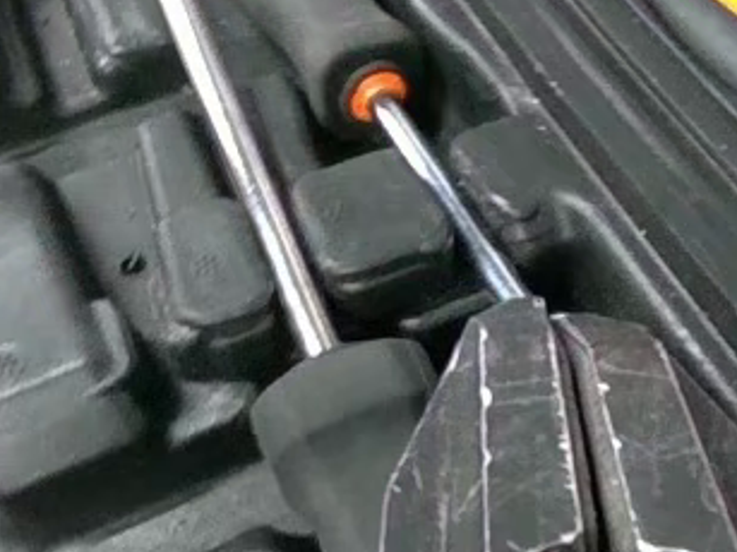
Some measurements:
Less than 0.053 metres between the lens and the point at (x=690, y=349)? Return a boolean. False
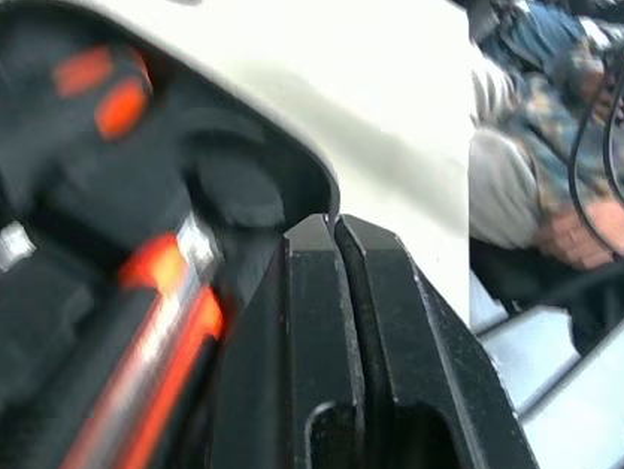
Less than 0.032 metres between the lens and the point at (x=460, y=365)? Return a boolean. False
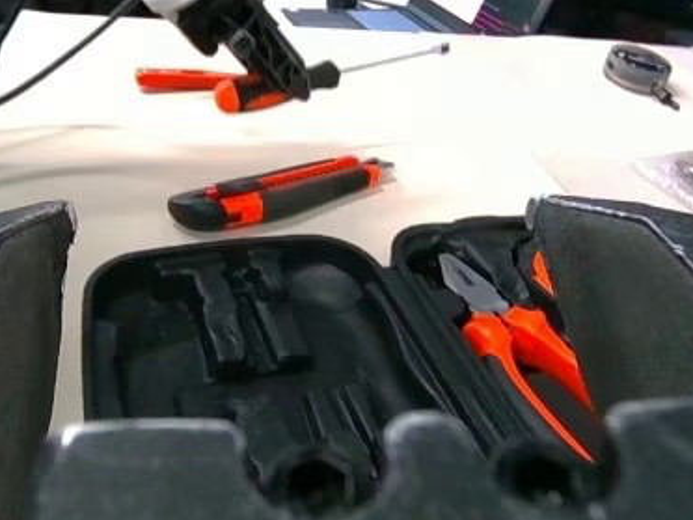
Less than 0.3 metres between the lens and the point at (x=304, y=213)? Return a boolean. False
